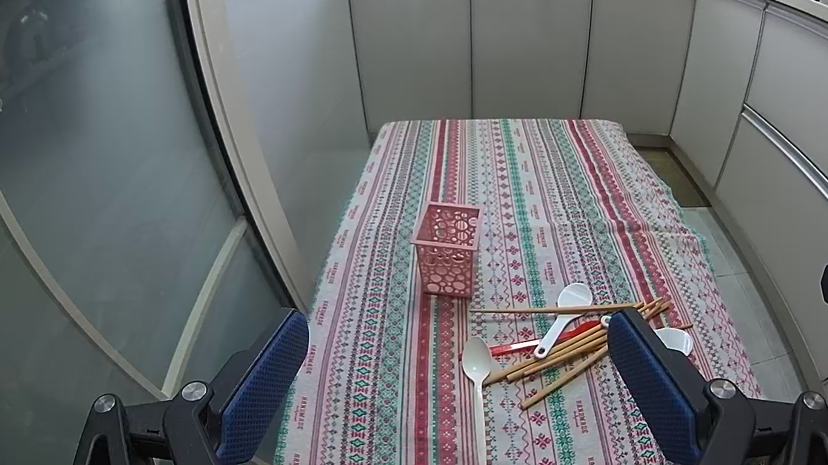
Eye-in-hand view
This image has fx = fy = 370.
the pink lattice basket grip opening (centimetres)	7.3
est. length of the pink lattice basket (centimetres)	12.2
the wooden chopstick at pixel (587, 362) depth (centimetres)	39.4
